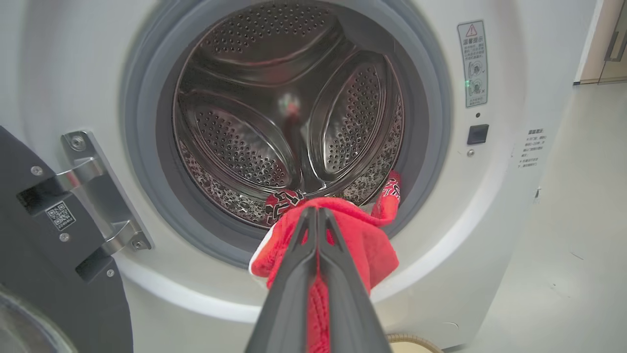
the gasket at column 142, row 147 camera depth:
8.4 inches
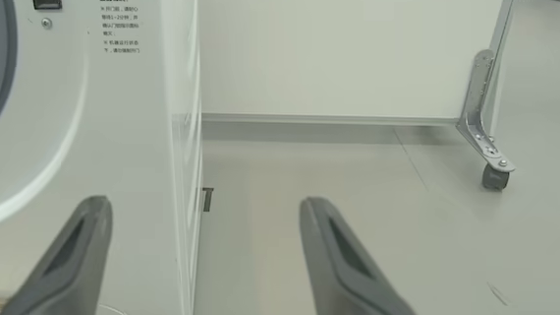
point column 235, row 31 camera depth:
37.8 inches
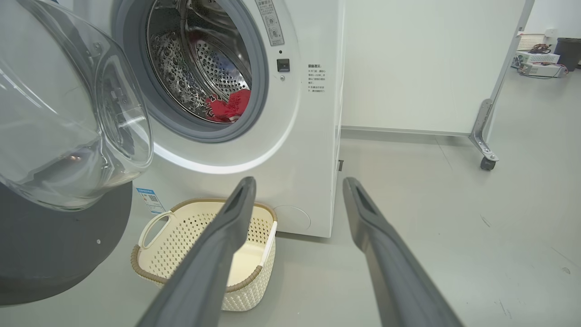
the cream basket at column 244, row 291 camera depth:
15.5 inches
